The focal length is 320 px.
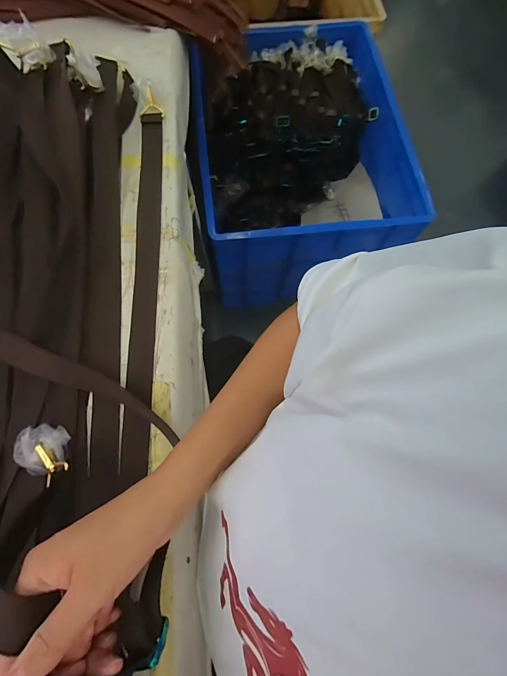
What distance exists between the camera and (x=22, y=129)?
1.533ft

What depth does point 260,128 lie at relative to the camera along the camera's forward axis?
1099mm

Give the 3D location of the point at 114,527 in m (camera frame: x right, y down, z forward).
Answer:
(-0.095, 0.130, 0.222)

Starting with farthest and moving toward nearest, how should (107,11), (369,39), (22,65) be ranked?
(369,39), (107,11), (22,65)

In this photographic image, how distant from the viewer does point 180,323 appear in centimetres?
45.0

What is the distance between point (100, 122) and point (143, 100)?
107 mm

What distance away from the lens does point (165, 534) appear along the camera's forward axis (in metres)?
0.243

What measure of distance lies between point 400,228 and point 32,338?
0.899 metres

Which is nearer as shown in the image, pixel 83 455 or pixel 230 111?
pixel 83 455

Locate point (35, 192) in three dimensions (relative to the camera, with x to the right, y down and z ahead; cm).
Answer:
(-30.9, -20.6, 45.9)

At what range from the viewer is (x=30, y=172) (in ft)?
1.507

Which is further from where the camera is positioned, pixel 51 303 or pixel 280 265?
pixel 280 265

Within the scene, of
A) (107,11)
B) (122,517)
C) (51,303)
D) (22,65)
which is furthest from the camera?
(107,11)

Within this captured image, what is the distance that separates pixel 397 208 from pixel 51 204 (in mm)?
956

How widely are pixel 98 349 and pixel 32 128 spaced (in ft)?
1.123

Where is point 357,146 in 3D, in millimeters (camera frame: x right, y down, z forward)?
(345, -636, 1073)

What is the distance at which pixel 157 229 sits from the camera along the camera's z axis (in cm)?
48.8

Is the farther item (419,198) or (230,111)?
(230,111)

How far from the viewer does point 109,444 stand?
39.9 cm

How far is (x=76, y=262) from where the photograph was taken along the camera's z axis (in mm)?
457

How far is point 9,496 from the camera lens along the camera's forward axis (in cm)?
35.7

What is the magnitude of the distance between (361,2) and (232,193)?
849 millimetres

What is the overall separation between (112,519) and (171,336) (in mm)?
249
